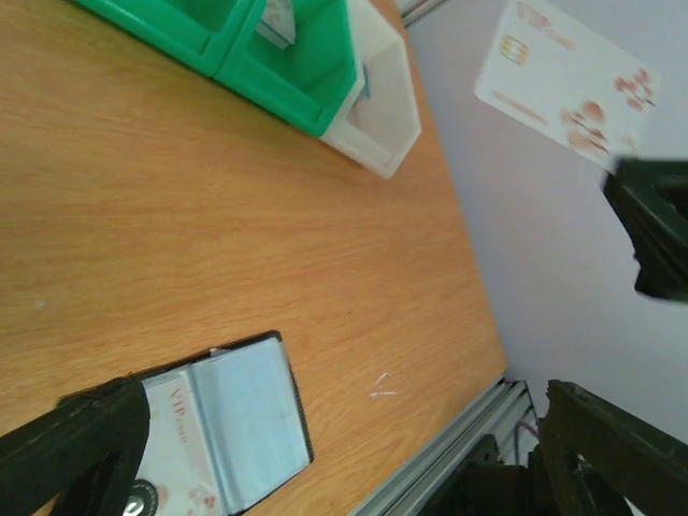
to reach the card at 553,74 do the jaws go right? Answer yes or no.
=> yes
To aim straight at the card at 553,74, how far up or down in the gripper's frame should the gripper travel?
=> That's 2.5 in up, gripper frame.
Ignoring left-right and up-down, how far ahead of the fingers along the gripper's axis is the card at 553,74?
=> 4.6 in from the fingertips.
